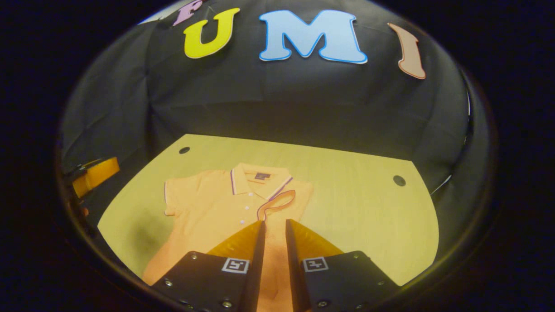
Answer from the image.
Q: Report the point-to-point distance between the point at (159, 131) and the spread sleeve at pixel (177, 194). Use centimetres. Roughly is fine. Write numbers in words.
A: Seventy-four centimetres.
Q: If you measured from the camera, would the point at (198, 61) or the shirt at pixel (211, 210) be closer?
A: The shirt at pixel (211, 210).
Q: Give the depth of the spread sleeve at pixel (177, 194) relative to the camera. Use centimetres. Roughly is fine. Write numbers in words.
A: Thirty-four centimetres.
Q: What's nearer the camera in this picture, the bench at pixel (369, 210) or the point at (206, 76)?
A: The bench at pixel (369, 210).
